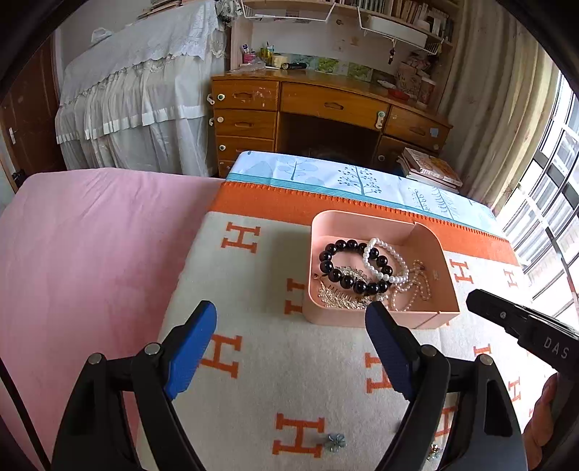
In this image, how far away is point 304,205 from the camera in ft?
1.08

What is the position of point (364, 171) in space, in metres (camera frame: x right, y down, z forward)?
(0.155, -0.150, 0.418)

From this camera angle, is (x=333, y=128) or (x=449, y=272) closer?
(x=449, y=272)

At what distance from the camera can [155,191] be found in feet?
1.68

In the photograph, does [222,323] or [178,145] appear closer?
[222,323]

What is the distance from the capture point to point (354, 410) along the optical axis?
0.539 feet

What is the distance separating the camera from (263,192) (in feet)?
1.12

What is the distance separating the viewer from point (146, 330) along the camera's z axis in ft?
1.01

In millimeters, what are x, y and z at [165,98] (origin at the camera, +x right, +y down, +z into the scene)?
(-592, -714, 782)

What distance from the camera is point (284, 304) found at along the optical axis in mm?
233

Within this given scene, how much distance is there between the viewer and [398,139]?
87.5 cm

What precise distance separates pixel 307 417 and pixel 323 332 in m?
0.09

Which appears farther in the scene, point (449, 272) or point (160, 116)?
point (160, 116)

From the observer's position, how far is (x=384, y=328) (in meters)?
0.09

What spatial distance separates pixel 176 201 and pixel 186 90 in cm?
75.0

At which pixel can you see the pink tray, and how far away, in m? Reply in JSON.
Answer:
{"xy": [427, 236], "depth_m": 0.259}

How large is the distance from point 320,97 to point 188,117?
649 mm

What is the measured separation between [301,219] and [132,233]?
15.54 inches
